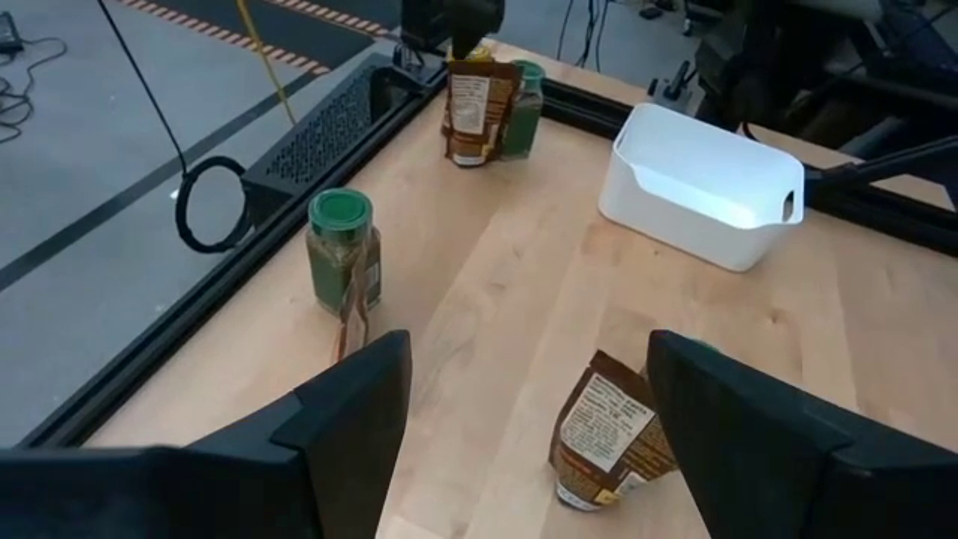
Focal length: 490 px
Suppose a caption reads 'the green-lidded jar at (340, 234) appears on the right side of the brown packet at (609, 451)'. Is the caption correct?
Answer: no
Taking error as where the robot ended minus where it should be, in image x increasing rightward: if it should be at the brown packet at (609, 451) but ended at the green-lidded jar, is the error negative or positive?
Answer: negative
